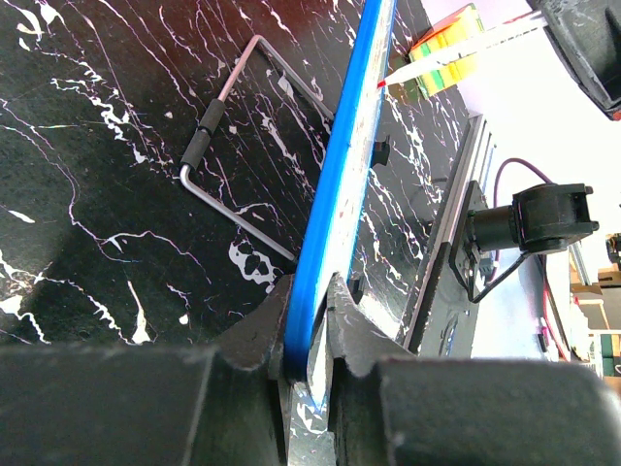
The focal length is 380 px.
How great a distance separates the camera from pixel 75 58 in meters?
0.198

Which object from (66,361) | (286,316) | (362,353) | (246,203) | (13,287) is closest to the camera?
(66,361)

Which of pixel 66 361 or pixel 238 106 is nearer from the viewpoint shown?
pixel 66 361

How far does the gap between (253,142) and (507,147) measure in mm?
717

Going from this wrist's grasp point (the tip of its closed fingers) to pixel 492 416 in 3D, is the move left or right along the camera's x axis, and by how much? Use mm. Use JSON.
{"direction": "right", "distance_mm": 17}

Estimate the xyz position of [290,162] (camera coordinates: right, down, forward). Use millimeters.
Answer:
(-18, -61, 311)

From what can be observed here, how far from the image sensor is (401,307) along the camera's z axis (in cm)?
40.4

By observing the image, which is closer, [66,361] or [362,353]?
[66,361]

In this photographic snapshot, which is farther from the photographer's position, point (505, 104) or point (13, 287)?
point (505, 104)

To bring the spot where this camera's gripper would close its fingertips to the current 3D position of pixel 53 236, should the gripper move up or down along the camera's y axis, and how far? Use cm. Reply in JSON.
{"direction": "up", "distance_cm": 1.9}

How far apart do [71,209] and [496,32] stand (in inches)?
10.08

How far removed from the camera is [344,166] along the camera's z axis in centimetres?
10.7

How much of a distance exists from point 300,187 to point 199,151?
96 millimetres

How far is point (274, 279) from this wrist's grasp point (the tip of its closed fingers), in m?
0.130

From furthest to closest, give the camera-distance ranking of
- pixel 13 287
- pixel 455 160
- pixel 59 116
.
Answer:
pixel 455 160 > pixel 59 116 > pixel 13 287

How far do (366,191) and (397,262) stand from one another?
8.6 cm

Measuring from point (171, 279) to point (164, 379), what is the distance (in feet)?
0.647

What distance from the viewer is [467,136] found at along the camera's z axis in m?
0.690

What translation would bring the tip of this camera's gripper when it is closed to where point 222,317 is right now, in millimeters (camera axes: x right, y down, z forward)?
(-55, 32, 90)

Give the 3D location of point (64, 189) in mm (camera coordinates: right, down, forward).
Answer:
(-122, -23, 184)

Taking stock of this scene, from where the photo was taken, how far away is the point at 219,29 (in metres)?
0.277

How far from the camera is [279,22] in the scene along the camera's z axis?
1.084ft

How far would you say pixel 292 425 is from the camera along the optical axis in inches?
10.44

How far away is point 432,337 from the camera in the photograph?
44.0 centimetres

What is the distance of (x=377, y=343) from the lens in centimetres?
8.6

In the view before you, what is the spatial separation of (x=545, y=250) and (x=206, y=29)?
466mm

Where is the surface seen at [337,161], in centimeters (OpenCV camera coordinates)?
(0.7, -2.1, 10.6)
